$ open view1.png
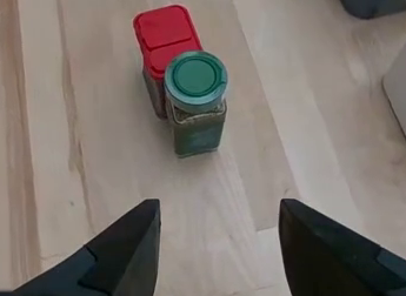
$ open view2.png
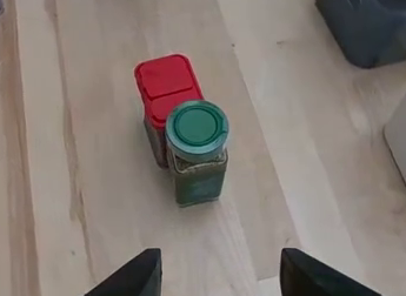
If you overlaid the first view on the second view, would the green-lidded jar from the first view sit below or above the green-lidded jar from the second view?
Above
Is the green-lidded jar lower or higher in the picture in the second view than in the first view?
Lower
